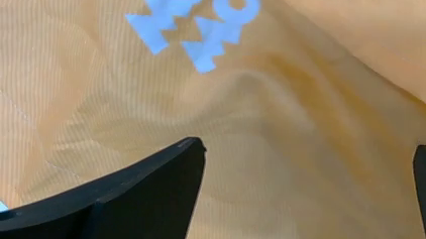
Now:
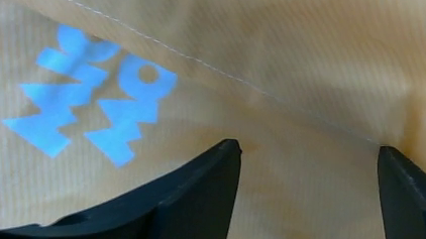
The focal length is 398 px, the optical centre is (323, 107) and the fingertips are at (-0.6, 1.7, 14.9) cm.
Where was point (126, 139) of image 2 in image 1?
[211, 53]
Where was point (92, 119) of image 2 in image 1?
[188, 31]
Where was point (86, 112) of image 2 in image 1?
[184, 24]
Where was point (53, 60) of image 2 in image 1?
out of view
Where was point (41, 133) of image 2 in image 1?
[149, 31]
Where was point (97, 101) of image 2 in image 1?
[194, 17]
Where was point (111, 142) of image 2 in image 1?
[199, 53]
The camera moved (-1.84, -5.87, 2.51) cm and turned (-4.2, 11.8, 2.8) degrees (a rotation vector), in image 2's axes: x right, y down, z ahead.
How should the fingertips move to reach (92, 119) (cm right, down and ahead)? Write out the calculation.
In image 1: (188, 31)
Lens distortion: small
Corrected for the turn = (188, 31) rotated by (4.2, -11.8, -2.8) degrees = (80, 0)
Parallax in y = 0 − 119 = -119 px
Pixels from centre = 0 − 107 = -107 px
Depth = (focal length × move down − pixels from centre × move ahead) / parallax = (398 × (-5.87) − (-107) × 2.51) / (-119) = (-2336.26 − (-268.57)) / (-119) = -2067.69 / (-119) = 17.4 cm
Right of the camera = (x − centre x) × depth / focal length = (92 − 323) × 17.4 / 398 = -10.1 cm
Down from the camera = (y − centre y) × depth / focal length = (119 − 107) × 17.4 / 398 = 0.5 cm
Offset = (right, down, depth) − fingertips = (-10.1, 0.5, 17.4) − (-0.6, 1.7, 14.9) = (-9.5, -1.2, 2.5) cm
If I closed now, would that point be between the fingertips? no
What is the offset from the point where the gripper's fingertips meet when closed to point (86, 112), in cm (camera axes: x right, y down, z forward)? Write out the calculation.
In image 1: (184, 24)
Lens distortion: small
Corrected for the turn = (184, 24) rotated by (4.2, -11.8, -2.8) degrees = (74, -8)
Parallax in y = -8 − 112 = -120 px
Pixels from centre = -8 − 107 = -115 px
Depth = (focal length × move down − pixels from centre × move ahead) / parallax = (398 × (-5.87) − (-115) × 2.51) / (-120) = (-2336.26 − (-288.65)) / (-120) = -2047.61 / (-120) = 17.1 cm
Right of the camera = (x − centre x) × depth / focal length = (86 − 323) × 17.1 / 398 = -10.2 cm
Down from the camera = (y − centre y) × depth / focal length = (112 − 107) × 17.1 / 398 = 0.2 cm
Offset = (right, down, depth) − fingertips = (-10.2, 0.2, 17.1) − (-0.6, 1.7, 14.9) = (-9.6, -1.5, 2.2) cm
If I closed now, would that point be between the fingertips? no
